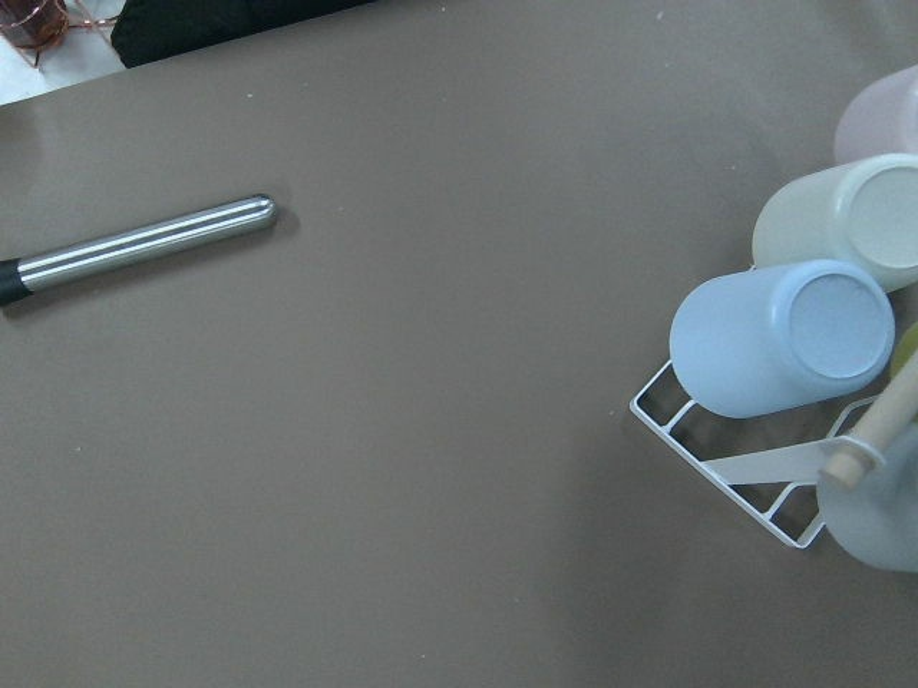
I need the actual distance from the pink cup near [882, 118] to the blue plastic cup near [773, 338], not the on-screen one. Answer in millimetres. 153 mm
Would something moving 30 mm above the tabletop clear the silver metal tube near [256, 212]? yes
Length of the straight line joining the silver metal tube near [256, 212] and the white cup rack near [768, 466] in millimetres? 346 mm
